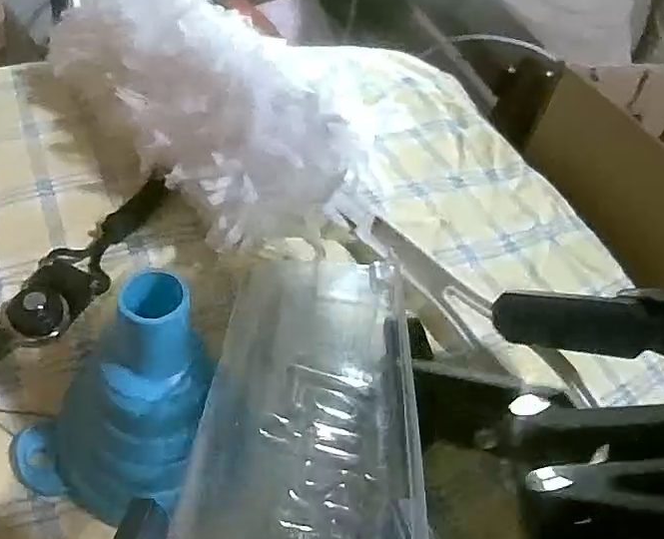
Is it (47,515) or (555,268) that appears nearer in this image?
(47,515)

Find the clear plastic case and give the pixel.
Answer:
(306, 516)

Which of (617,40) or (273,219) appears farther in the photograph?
(617,40)

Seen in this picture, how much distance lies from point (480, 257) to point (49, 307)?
190 millimetres

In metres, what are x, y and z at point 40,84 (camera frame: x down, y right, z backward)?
(-0.104, -0.151, -0.295)

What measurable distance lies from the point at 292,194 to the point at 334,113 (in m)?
0.035

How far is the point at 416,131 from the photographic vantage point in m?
0.353

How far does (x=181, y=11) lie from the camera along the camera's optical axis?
254 mm

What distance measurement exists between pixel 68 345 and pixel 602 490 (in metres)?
0.174

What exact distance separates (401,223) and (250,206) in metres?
0.090

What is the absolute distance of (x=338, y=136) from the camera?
0.225 metres

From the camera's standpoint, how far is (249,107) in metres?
0.220

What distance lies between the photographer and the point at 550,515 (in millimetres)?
101

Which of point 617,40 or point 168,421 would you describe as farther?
point 617,40

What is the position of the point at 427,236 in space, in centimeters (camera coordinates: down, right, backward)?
(-1.6, 4.5, -28.8)

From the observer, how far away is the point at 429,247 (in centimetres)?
28.2

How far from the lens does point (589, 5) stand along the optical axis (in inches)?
37.28

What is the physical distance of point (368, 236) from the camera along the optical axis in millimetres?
263
